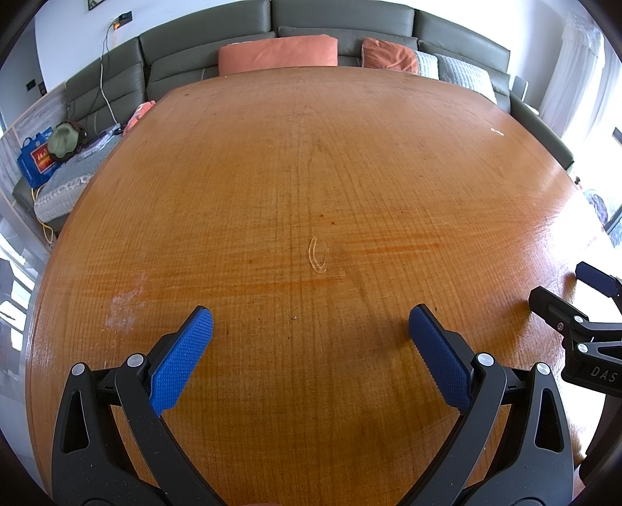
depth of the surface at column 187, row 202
15.9 cm
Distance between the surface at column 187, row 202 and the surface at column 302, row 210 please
8.7 cm
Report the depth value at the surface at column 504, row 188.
18.0 cm
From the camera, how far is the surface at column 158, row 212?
15.4 cm
